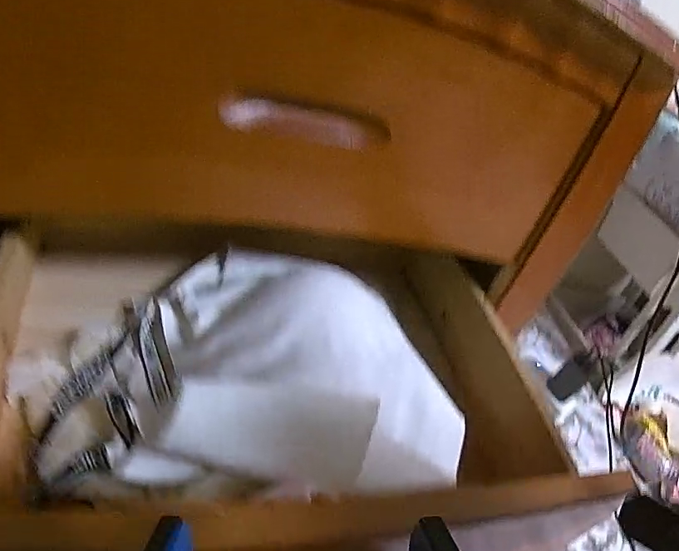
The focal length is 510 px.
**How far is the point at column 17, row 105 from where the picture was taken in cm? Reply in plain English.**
It's roughly 21.7cm from the lens.

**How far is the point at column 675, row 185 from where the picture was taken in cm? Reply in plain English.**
It's roughly 68.7cm from the lens.

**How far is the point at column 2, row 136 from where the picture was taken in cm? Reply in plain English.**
It's roughly 22.4cm from the lens.

